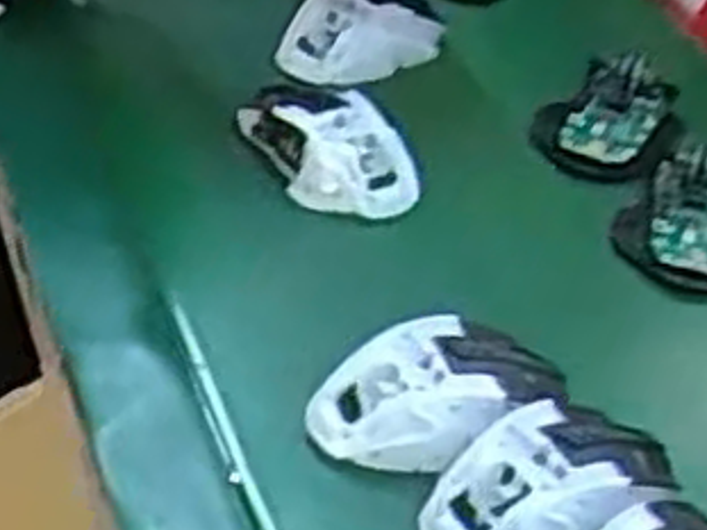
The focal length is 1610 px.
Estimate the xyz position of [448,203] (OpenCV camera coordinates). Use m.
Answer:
(0.050, -0.032, 0.841)

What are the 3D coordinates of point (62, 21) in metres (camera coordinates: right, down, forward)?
(-0.168, -0.140, 0.934)

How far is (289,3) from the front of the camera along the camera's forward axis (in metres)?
0.940

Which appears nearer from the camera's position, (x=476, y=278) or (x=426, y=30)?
(x=476, y=278)

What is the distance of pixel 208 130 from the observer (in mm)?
858

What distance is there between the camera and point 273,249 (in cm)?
80.6

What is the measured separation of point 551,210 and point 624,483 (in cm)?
23.1

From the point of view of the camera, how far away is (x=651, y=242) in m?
0.817

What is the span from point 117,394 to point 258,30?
0.344 metres

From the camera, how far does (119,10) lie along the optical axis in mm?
997

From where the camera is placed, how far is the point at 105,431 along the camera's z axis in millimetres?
673

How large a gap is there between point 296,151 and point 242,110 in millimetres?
36

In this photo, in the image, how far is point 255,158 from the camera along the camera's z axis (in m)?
0.846

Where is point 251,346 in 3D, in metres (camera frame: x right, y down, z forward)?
(-0.049, 0.039, 0.773)

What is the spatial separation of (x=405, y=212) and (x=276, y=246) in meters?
0.069

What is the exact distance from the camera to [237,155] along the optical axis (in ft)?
2.793

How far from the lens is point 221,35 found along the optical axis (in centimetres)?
98.4

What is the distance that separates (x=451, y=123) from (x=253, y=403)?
0.733 feet

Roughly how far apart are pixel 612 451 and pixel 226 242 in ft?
0.791

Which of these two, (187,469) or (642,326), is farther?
(642,326)

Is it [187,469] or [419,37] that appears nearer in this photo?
[187,469]

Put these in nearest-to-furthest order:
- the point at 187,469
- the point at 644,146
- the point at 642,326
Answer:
1. the point at 187,469
2. the point at 642,326
3. the point at 644,146

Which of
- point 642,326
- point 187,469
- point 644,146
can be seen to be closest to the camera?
point 187,469
